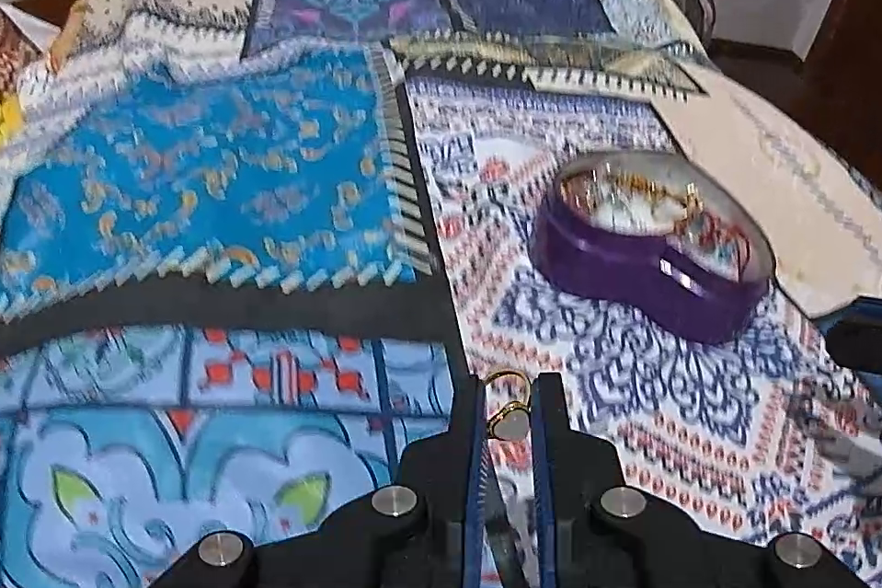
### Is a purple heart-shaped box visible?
yes

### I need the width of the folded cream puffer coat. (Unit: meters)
This image doesn't seem to have a folded cream puffer coat in it.

